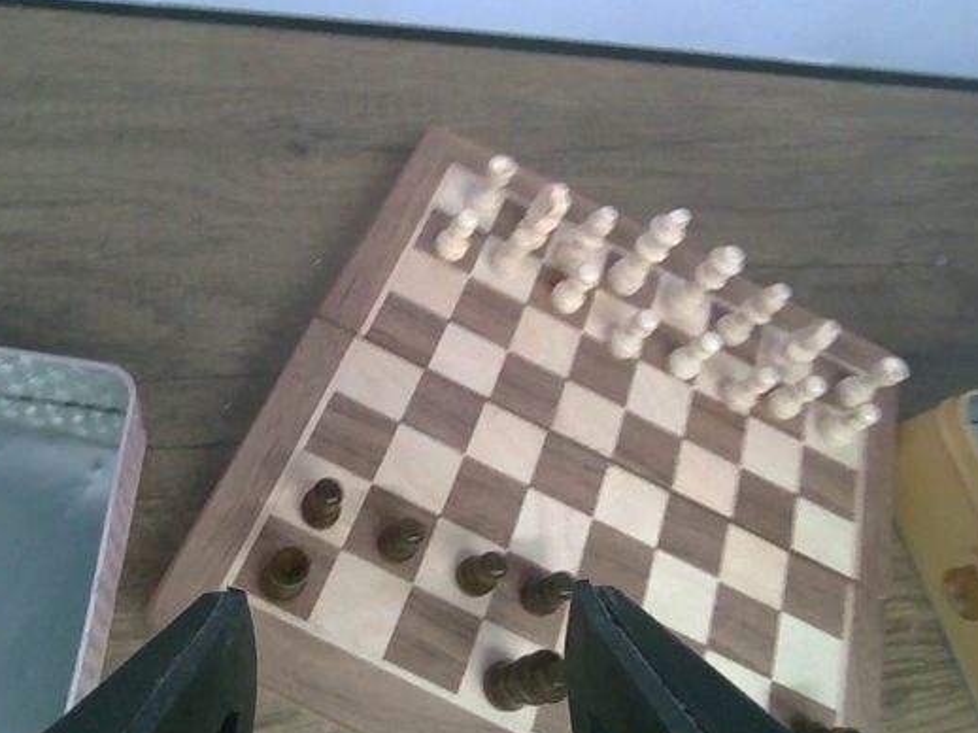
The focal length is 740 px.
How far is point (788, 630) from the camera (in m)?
0.314
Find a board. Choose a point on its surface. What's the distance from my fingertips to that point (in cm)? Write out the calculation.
Where the fingertips would meet: at (412, 633), depth ≈ 9.5 cm
Board: at (472, 412), depth ≈ 32.5 cm
Ahead = object depth - fingertip depth = 32.5 - 9.5 = 23.0 cm
Right of the fingertips ≈ 2.8 cm
Down from the fingertips ≈ -1.3 cm
Straight-line distance = √(ahead² + right² + down²) = √(23.0² + 2.8² + (-1.3)²) = 23.2 cm
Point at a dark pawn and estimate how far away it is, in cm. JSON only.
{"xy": [321, 499], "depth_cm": 26.6}
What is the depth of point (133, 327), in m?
0.333
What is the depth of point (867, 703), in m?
0.308
